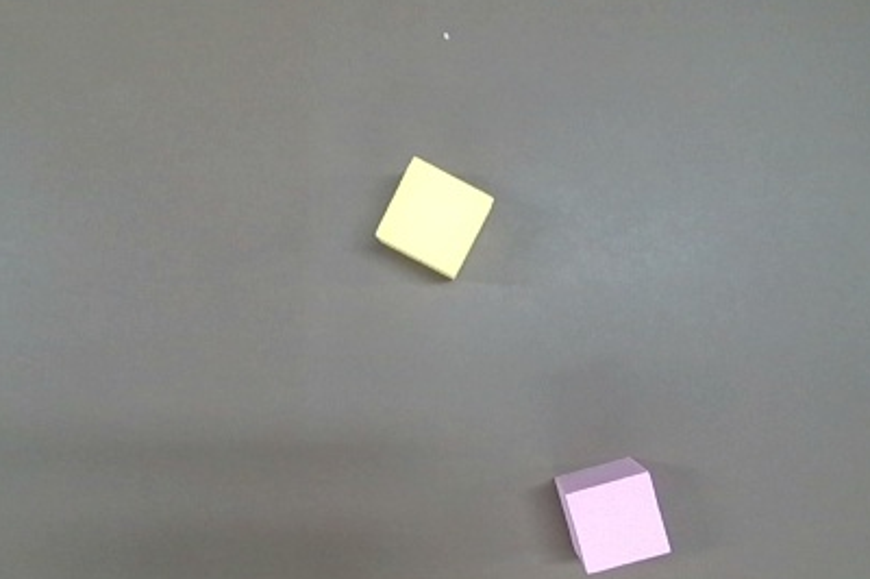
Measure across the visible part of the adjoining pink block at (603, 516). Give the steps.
True size: about 6.1 cm
Edges: (571, 526), (657, 502)
Size in pixels = sqrt((657 - 571)^2 + (526 - 502)^2) = 89 px
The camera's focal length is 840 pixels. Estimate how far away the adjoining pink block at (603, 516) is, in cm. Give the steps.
Distance = focal length * true size / size in pixels = 840 * 6.1 / 89 = 57.6 cm
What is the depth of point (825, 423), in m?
0.631
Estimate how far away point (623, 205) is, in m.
0.623
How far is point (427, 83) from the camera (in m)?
0.622
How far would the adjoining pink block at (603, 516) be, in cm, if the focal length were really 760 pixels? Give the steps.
Distance = focal length * true size / size in pixels = 760 * 6.1 / 89 = 52.1 cm
